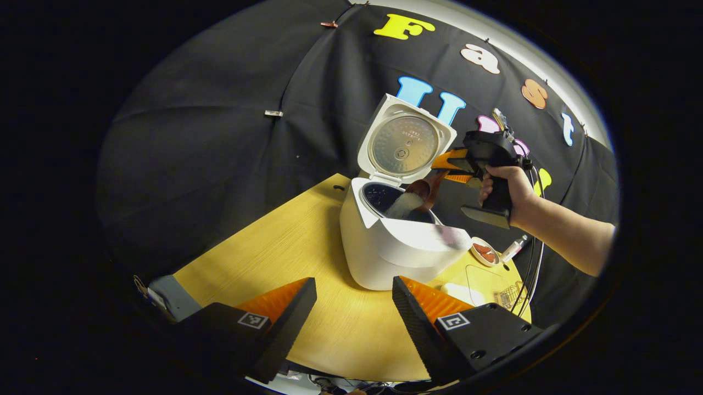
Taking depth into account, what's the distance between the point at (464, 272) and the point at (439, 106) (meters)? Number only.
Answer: 0.794
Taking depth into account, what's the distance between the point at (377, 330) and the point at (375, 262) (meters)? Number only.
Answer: 0.167
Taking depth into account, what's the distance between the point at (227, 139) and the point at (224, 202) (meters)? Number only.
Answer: 0.349
